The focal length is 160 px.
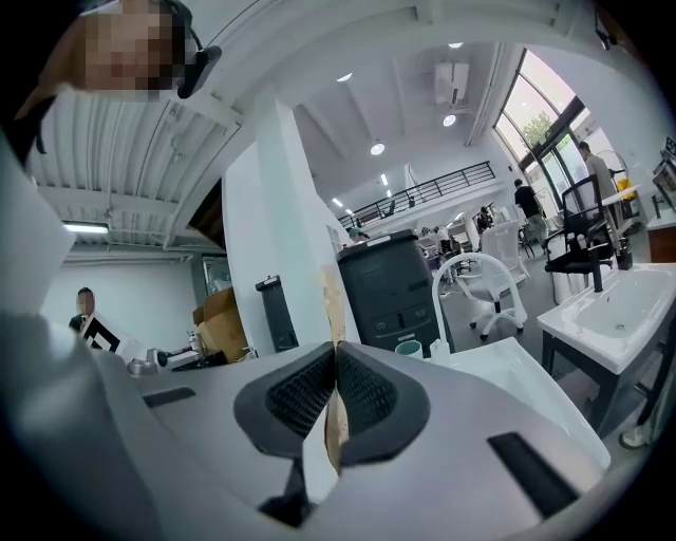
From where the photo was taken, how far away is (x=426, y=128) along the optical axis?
158.63 inches

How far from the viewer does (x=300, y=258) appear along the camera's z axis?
679 mm

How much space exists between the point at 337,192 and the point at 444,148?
14.511ft

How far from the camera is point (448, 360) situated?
1.216 ft

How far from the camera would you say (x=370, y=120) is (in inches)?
146.14

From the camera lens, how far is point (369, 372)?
77 millimetres

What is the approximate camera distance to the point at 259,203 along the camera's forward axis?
1548 mm

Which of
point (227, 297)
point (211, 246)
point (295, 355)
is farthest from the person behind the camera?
point (211, 246)

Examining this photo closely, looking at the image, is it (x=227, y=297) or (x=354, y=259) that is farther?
(x=227, y=297)

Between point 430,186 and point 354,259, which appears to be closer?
point 354,259

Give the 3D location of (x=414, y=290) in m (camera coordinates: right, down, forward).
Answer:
(0.418, 0.129, 0.829)

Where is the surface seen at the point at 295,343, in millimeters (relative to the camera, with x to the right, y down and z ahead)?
(-317, 564, 1078)

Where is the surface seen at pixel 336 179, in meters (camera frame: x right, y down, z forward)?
(-0.089, -3.348, 5.666)

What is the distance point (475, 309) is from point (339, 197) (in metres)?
6.040

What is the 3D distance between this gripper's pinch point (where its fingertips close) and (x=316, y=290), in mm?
555

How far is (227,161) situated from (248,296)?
4.609ft

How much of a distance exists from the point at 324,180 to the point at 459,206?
5.146 m

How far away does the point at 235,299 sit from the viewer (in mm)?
1335

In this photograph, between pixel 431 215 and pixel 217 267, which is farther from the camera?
pixel 431 215

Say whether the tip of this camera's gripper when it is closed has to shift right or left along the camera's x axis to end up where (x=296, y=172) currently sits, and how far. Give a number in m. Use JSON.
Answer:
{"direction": "left", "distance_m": 0.216}

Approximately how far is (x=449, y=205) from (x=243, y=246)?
20.379ft

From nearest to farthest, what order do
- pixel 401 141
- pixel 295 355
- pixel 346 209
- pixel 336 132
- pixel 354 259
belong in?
1. pixel 295 355
2. pixel 354 259
3. pixel 336 132
4. pixel 401 141
5. pixel 346 209

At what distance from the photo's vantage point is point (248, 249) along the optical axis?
1.417m

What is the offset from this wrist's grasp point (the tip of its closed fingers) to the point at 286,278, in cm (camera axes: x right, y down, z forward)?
(-23.0, 0.1, 60.2)

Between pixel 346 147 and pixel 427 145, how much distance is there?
2.885m

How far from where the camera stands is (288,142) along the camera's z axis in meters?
0.788

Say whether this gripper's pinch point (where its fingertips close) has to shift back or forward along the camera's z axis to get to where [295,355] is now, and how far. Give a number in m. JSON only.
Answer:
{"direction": "back", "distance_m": 0.020}
